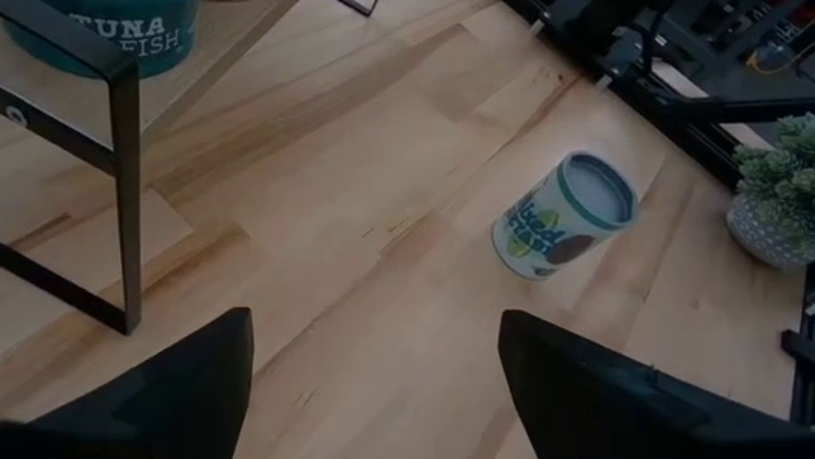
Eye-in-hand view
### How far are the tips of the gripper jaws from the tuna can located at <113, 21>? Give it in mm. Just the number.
123

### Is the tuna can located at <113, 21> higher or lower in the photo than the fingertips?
higher

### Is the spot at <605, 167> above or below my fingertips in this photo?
above

